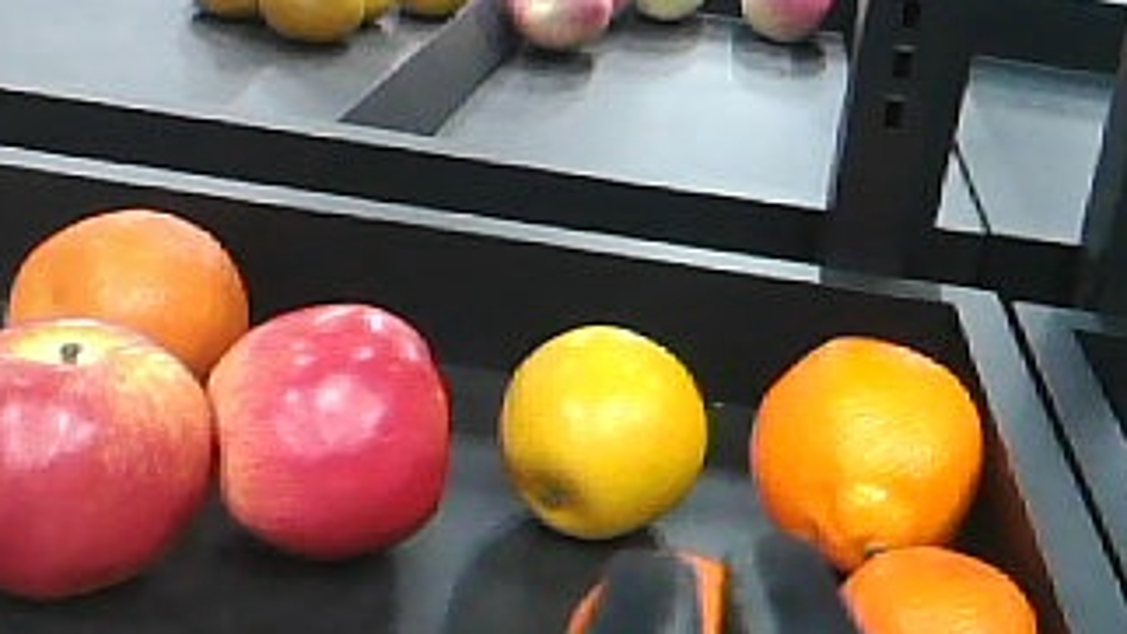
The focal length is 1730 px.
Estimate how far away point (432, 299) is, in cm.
83.6
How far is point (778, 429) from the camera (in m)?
0.700
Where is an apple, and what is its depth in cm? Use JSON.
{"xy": [64, 446], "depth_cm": 57.3}
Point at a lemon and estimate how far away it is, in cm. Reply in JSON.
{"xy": [600, 429], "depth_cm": 66.6}
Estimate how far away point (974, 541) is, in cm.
69.9
